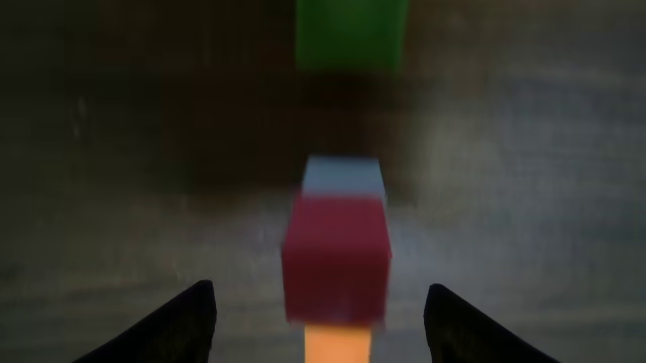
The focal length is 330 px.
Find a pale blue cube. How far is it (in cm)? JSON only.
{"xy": [343, 178], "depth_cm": 10.6}
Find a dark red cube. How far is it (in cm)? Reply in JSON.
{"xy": [335, 264], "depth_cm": 7.5}
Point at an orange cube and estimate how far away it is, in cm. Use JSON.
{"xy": [338, 346], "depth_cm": 12.2}
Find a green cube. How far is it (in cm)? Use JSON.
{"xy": [350, 35], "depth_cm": 8.0}
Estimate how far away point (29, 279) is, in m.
0.160
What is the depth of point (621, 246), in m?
0.127
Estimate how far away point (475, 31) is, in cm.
10.0
